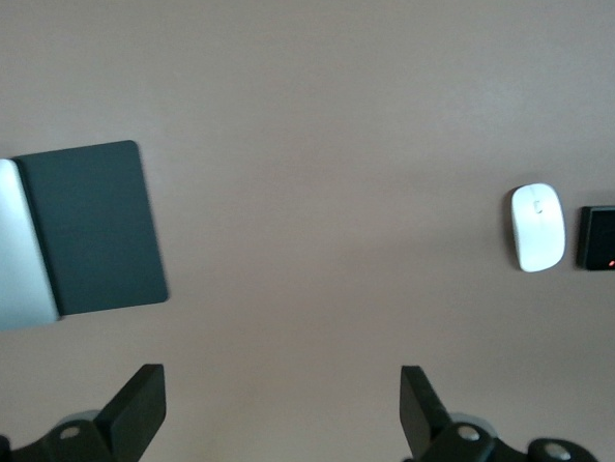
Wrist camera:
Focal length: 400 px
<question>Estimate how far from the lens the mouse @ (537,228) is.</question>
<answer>484 mm</answer>
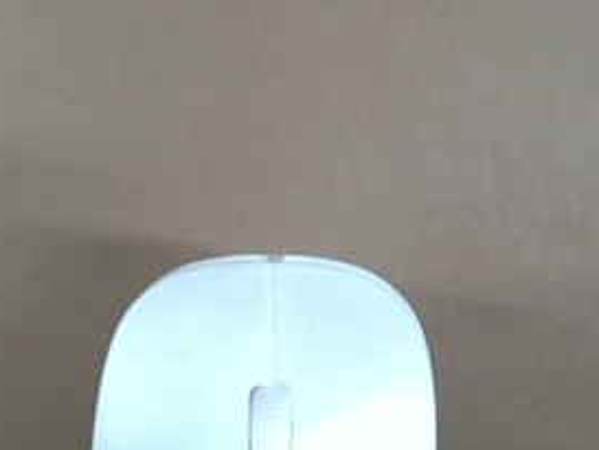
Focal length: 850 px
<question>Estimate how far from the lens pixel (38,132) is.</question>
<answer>211 mm</answer>
